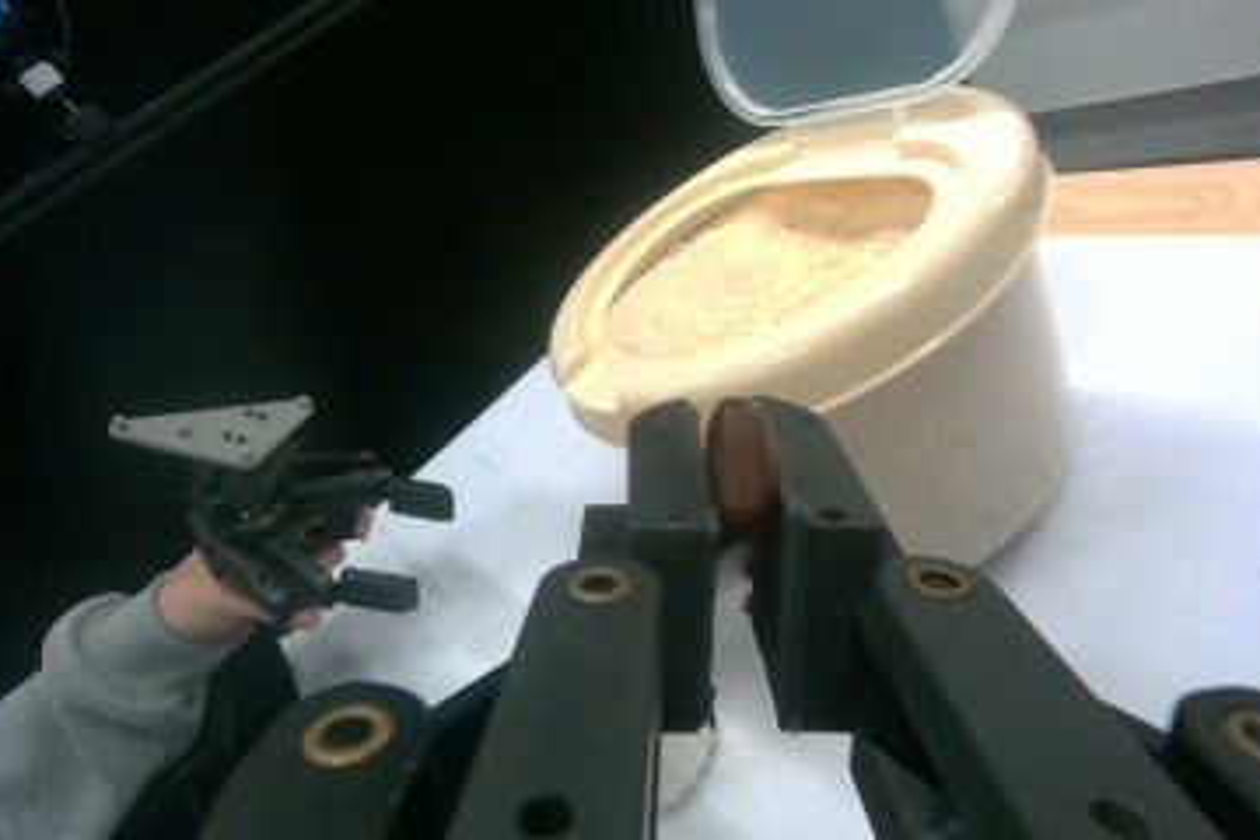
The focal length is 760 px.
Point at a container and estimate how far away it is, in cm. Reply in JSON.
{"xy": [859, 316], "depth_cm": 22.3}
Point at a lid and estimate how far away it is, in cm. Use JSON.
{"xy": [806, 57], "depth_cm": 32.7}
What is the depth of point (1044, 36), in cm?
171.9
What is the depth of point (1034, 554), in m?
0.305
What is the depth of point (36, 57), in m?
0.937
